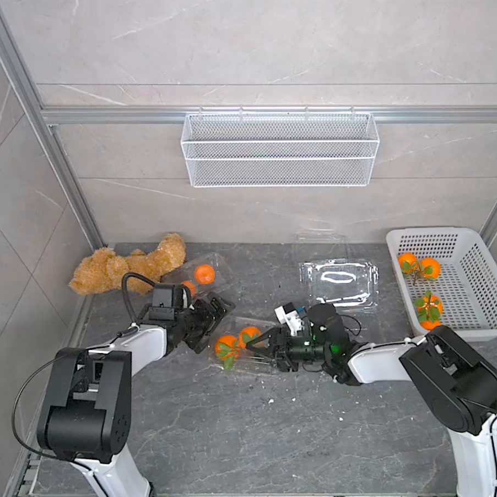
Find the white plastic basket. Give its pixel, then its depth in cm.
(469, 282), 111.9 cm
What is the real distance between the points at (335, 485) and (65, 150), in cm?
100.5
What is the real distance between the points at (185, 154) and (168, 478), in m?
0.686
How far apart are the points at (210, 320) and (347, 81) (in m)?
0.607
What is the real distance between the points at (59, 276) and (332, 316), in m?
0.718
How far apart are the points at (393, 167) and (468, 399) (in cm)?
69.7
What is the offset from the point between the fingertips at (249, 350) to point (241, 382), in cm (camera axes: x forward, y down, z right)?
4.2, 8.2, -2.3
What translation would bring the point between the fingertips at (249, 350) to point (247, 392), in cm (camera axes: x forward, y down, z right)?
2.5, 10.2, -0.7
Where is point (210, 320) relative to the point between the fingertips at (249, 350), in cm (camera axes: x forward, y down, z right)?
-4.2, -7.3, -8.2
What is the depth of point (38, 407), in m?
0.487
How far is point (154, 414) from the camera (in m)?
0.900
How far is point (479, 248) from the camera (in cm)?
110.3
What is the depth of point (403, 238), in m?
1.137
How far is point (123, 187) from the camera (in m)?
1.103
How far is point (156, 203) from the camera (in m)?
1.148
